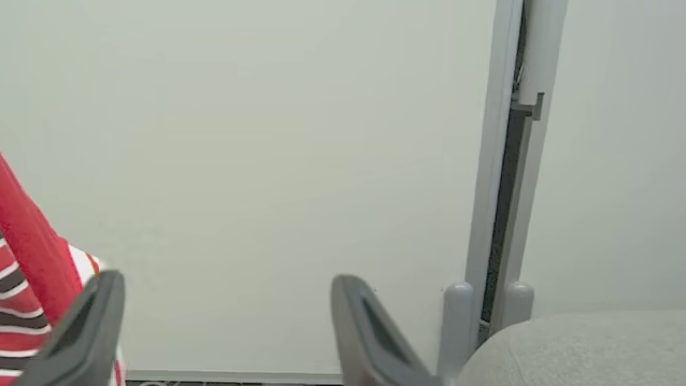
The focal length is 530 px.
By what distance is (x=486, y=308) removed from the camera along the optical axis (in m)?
0.83

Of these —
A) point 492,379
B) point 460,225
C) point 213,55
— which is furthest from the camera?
point 460,225

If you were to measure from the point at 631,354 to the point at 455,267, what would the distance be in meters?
0.36

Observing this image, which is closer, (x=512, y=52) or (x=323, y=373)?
(x=512, y=52)

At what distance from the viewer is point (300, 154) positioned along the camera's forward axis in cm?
72.2

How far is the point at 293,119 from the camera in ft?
2.33

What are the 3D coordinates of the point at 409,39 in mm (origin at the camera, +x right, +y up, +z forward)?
(74, 183, 693)

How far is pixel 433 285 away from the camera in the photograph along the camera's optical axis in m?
0.79

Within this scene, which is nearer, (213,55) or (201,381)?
(213,55)

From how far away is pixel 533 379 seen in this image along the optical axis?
0.43m

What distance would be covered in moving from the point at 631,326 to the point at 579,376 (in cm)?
9.3

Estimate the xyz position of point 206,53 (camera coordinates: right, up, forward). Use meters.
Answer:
(-0.174, 0.178, 0.676)

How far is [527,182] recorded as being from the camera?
757 mm

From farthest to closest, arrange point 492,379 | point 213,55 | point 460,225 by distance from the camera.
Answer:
point 460,225
point 213,55
point 492,379

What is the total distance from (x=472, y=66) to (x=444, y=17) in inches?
2.67

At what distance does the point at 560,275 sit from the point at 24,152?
780 mm

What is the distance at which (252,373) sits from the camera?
32.20 inches

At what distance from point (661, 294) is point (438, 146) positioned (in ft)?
1.28

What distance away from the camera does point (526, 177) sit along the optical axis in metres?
0.76

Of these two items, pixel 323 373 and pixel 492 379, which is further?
pixel 323 373

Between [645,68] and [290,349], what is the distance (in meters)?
0.59

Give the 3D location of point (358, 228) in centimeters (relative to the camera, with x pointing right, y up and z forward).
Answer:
(1.9, -5.1, 75.9)

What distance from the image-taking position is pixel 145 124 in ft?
2.28
